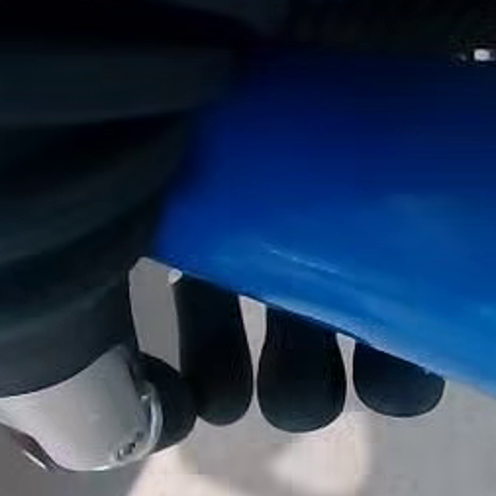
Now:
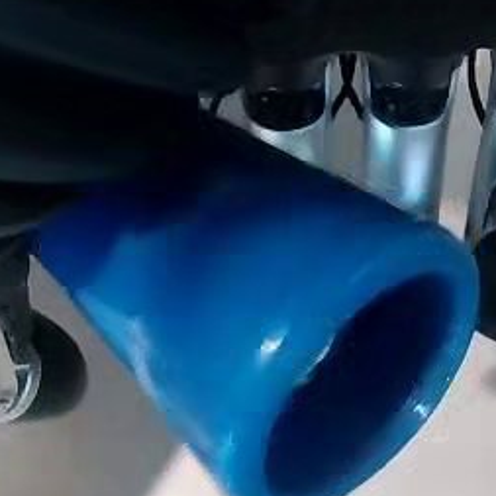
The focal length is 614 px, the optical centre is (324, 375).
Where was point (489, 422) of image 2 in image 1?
out of view
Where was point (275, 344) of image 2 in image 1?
moved
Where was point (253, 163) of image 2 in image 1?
on the gripper
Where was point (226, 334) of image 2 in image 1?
moved
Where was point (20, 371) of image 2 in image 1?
on the gripper
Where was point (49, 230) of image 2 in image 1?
on the gripper
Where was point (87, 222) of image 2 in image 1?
on the gripper
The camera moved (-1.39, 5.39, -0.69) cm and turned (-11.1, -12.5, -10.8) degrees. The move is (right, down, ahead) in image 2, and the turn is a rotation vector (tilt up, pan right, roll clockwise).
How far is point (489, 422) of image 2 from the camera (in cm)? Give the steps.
Same point in image 1: out of view, so can't triangulate
Depth ≈ 36.2 cm
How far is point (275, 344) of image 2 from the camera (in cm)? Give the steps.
Same point in image 1: it moved, so can't triangulate
Depth ≈ 6.6 cm
